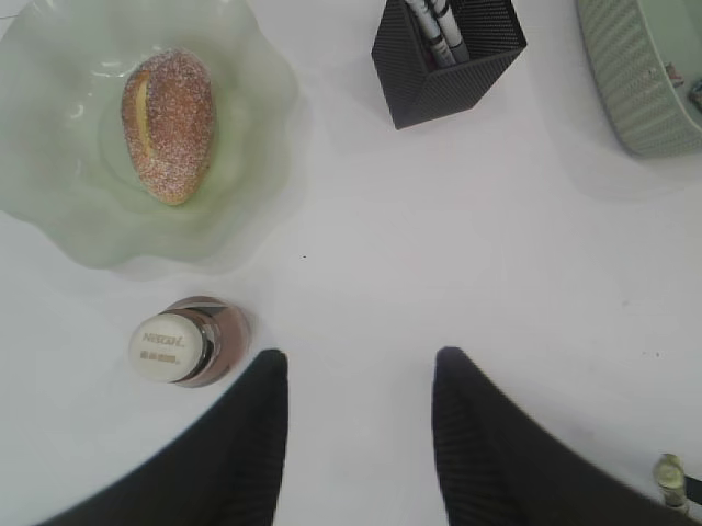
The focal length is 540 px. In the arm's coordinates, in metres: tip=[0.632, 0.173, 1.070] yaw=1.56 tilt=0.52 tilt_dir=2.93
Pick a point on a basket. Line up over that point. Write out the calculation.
Basket: pixel (642, 78)
Going straight down, the gripper lands at: (309, 338)
Error right in the image ≈ 0.242 m
Error up in the image ≈ 0.199 m
Image right, in the arm's axes = (cos(yaw), sin(yaw)) = (cos(1.56), sin(1.56)) = (0.011, 1.000)
Image up, in the arm's axes = (-sin(yaw), cos(yaw)) = (-1.000, 0.011)
Move = error right × image right + error up × image up = 0.242 × (0.011, 1.000) + 0.199 × (-1.000, 0.011) = (-0.196, 0.244) m
Target = tip + move = (0.632, 0.173) + (-0.196, 0.244) = (0.436, 0.417) m
Length of the move = √((-0.196)² + 0.244²) = 0.313 m
Lined up to begin with (within 0.02 m)? 0.313 ≥ 0.02, so no
